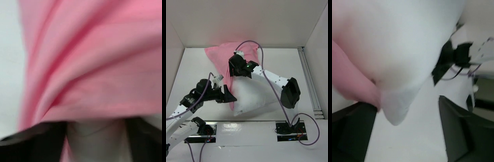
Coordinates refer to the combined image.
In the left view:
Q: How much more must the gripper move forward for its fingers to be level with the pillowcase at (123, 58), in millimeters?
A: 15
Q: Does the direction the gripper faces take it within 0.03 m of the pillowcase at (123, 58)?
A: No.
